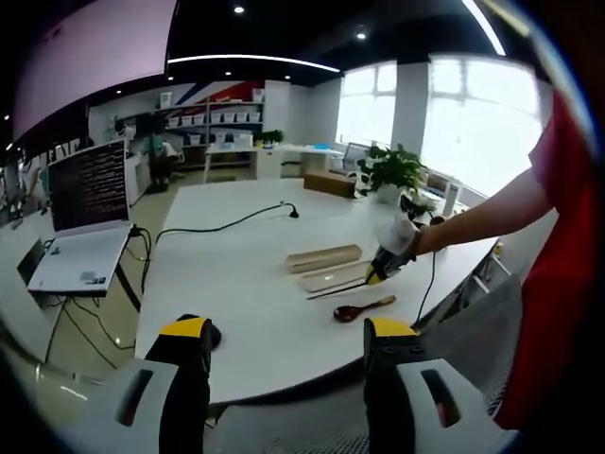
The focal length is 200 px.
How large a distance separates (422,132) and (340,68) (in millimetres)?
2867

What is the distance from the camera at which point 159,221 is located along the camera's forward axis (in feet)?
7.72

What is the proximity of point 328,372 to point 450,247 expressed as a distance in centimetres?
78.8

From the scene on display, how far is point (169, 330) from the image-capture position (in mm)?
78

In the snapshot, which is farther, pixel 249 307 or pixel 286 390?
pixel 249 307

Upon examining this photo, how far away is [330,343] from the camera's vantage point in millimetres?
338

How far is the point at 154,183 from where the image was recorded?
3.57 meters

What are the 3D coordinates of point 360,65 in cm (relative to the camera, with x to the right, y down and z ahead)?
(141.9, -353.0, 307.6)

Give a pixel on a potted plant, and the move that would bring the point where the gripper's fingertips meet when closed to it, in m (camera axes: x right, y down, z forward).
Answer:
[392,170], offset (0.566, -0.387, 0.898)

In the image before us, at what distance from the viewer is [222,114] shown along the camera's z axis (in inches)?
186.87

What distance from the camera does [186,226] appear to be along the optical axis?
2.259 ft

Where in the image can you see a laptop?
[83, 222]

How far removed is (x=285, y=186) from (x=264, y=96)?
5206mm

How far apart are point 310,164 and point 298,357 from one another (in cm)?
393.6

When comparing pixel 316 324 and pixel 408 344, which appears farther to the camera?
pixel 316 324

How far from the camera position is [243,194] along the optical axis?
1027 mm

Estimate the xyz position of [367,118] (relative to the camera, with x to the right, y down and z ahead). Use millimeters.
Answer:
(1459, -2228, 3417)

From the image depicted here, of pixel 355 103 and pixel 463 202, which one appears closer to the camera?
pixel 463 202

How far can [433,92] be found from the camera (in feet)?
6.17
